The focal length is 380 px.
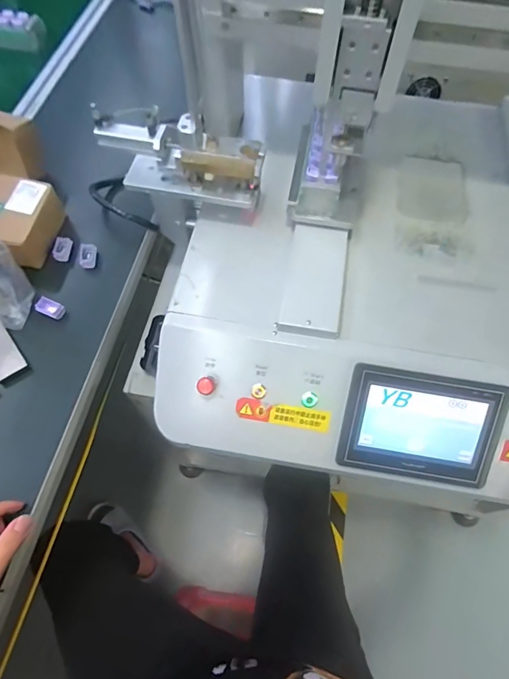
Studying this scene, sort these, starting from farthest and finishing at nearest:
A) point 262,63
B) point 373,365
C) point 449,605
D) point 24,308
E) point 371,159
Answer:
1. point 449,605
2. point 262,63
3. point 371,159
4. point 24,308
5. point 373,365

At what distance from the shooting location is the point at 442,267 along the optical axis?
0.576m

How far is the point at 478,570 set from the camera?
3.346 ft

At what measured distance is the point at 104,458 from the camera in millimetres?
1077

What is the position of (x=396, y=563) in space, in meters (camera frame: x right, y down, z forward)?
(0.457, 0.723, 1.147)

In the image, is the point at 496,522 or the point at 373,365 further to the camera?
the point at 496,522

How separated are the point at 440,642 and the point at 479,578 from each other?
0.213 m

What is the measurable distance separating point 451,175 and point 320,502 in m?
0.591

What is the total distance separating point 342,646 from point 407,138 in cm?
81.9

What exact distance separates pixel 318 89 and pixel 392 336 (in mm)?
298

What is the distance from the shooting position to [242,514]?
1085 millimetres

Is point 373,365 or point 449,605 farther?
point 449,605

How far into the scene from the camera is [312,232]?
1.914 ft

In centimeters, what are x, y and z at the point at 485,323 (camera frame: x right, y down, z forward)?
(31.6, -1.9, 52.1)

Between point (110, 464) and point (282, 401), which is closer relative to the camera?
point (282, 401)

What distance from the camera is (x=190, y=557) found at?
3.440 ft

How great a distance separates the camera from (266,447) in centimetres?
52.6

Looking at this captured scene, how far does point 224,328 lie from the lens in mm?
524

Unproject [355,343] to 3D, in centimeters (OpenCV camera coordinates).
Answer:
(13.5, 0.8, 50.9)

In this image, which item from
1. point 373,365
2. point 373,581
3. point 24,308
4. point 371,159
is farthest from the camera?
point 373,581

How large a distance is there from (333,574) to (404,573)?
730 mm

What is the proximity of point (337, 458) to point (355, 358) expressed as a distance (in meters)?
0.140

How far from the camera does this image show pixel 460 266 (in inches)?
22.59
